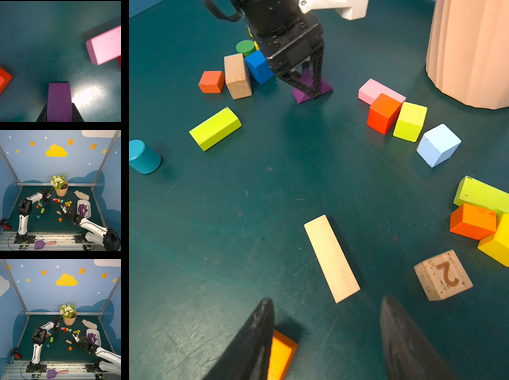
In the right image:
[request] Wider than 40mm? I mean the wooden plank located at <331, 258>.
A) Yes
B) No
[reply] B) No
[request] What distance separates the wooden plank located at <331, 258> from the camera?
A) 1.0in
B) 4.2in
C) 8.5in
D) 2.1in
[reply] C) 8.5in
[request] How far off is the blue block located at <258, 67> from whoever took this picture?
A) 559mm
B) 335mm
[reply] B) 335mm
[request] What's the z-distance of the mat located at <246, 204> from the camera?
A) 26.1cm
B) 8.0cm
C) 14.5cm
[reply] A) 26.1cm
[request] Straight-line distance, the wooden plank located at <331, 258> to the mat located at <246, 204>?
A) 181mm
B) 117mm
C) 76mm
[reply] B) 117mm
